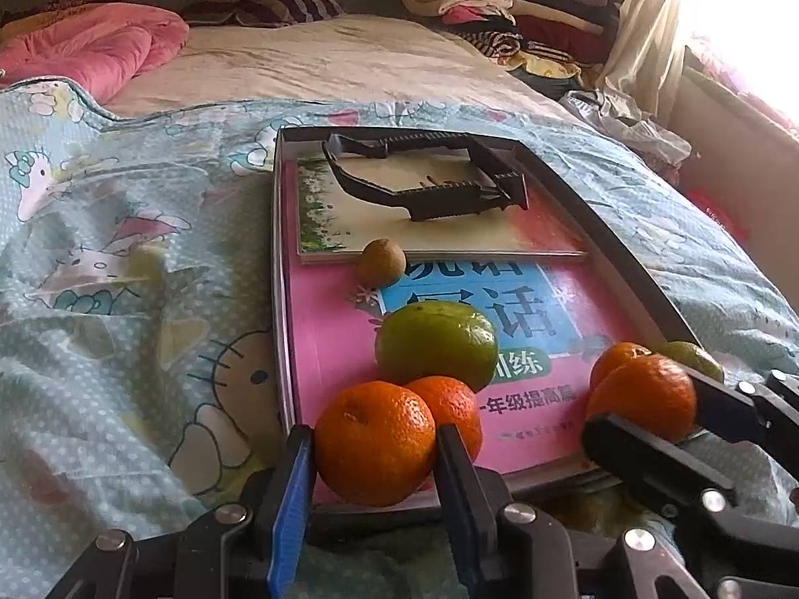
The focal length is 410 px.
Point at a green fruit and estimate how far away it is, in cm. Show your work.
Pixel: (436, 344)
Endpoints: (376, 336), (499, 350)
Size in the image = √((499 - 376)² + (350 - 336)²) = 124 px
Real size ≈ 5.3 cm
Depth = focal length × real size / size in the image = 410 × 5.3 / 124 = 17.5 cm
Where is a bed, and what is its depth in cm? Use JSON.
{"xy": [49, 298], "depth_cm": 18.7}
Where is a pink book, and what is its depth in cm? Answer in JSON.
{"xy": [328, 344], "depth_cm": 19.7}
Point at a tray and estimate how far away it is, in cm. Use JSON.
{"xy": [635, 264], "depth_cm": 23.5}
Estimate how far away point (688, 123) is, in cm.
119.2
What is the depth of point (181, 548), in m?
0.065
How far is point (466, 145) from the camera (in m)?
0.322
